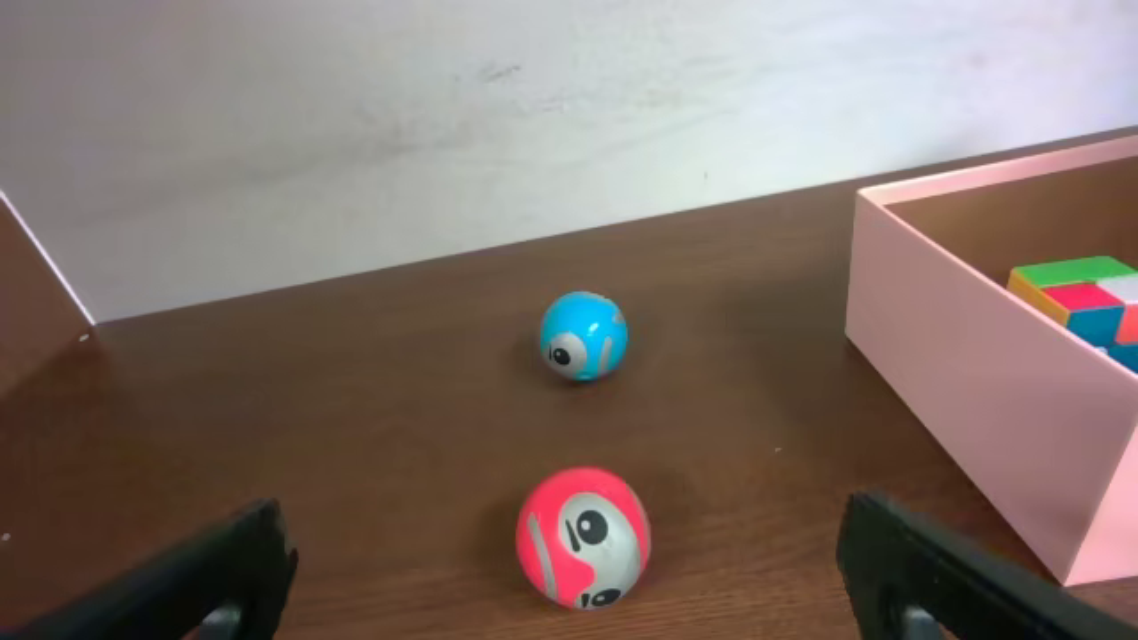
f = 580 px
nearer to lens (the cube at (x=1085, y=297) / the red-and-grey ball at (x=584, y=537)) = the red-and-grey ball
the blue ball at (x=584, y=335) span across = 5.8 centimeters
farther from lens, the container at (x=978, y=409) or the blue ball at (x=584, y=335) = the blue ball
direct distance the blue ball at (x=584, y=335)–the container at (x=978, y=409) = 21.0 centimeters
